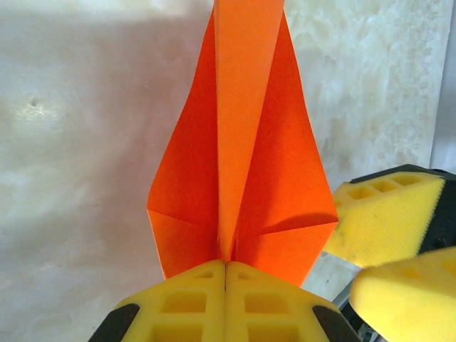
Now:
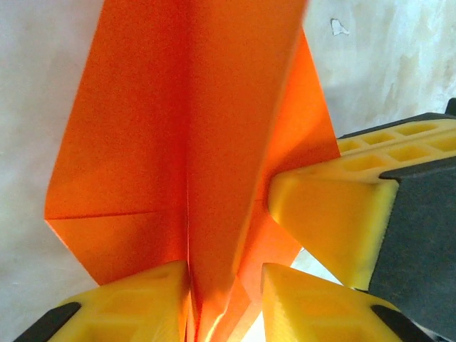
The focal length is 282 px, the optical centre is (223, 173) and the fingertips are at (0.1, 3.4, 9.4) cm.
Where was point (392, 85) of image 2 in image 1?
[327, 140]
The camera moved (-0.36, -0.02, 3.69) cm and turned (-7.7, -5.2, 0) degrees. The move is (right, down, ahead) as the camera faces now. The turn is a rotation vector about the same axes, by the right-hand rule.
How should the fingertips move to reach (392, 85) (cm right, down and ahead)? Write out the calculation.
Match in image 1: (327, 140)
Lens distortion: small
Corrected for the turn = (327, 140) rotated by (7.7, 5.2, 0) degrees = (360, 99)
Disparity in x = 360 − 392 = -32 px
Pixels from centre = 360 − 223 = 137 px
Depth = (focal length × move right − pixels from centre × move ahead) / disparity = (282 × (-0.36) − 137 × 3.69) / (-32) = (-101.52 − 505.53) / (-32) = -607.05 / (-32) = 19.0 cm
Right of the camera ≈ 11.6 cm
Down from the camera ≈ -6.0 cm
From the fingertips = (right, down, depth) − fingertips = (11.6, -6.0, 19.0) − (0.1, 3.4, 9.4) = (11.5, -9.4, 9.6) cm
Would closing now pinch that exact spot? no
